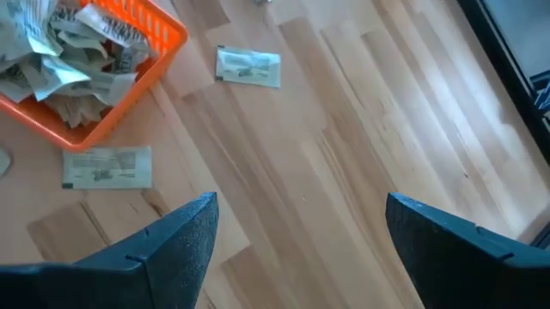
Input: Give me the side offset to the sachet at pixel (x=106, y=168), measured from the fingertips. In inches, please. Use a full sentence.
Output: With respect to the gripper tips, the lateral displacement of the sachet at pixel (x=106, y=168) is 5.8 inches left.
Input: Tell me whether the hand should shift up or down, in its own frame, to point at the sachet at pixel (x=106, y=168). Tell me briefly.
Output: It's down in the gripper's frame.
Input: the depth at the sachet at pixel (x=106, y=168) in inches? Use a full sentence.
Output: The image puts the sachet at pixel (x=106, y=168) at a depth of 8.6 inches.
